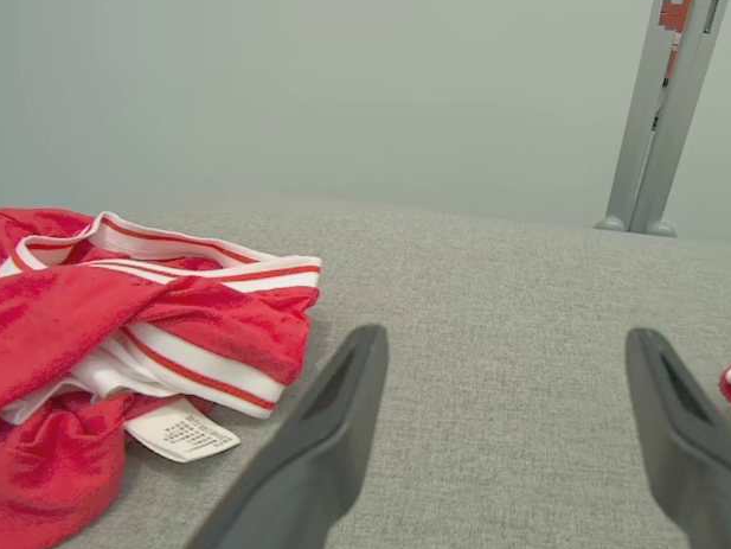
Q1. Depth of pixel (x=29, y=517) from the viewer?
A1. From the lens, pixel (x=29, y=517) is about 19.7 cm away.

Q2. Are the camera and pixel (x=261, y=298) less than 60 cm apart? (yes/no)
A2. yes

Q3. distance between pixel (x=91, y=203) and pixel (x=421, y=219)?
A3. Going straight from pixel (x=91, y=203) to pixel (x=421, y=219) covers 58.2 cm.

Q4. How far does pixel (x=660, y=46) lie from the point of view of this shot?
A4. The z-distance from the camera to pixel (x=660, y=46) is 59.3 cm.

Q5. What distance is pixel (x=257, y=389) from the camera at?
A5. The distance between the lens and pixel (x=257, y=389) is 23.0 cm.

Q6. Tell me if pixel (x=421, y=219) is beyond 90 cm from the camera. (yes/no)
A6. no

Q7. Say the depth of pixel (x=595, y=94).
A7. The camera's distance to pixel (x=595, y=94) comes out to 63.1 cm.

